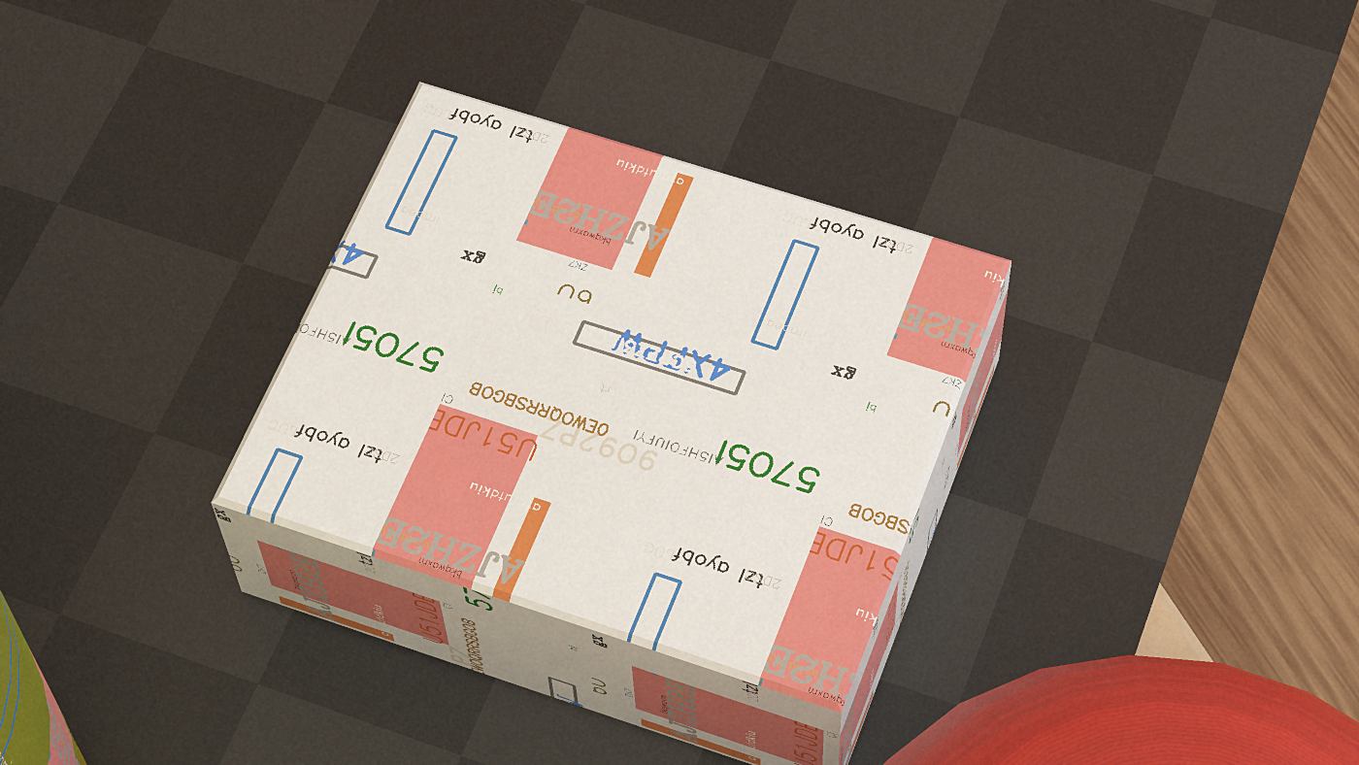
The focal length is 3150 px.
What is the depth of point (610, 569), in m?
0.392
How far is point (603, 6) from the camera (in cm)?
46.8
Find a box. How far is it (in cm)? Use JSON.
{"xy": [618, 430], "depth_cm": 40.2}
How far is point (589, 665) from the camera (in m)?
0.399
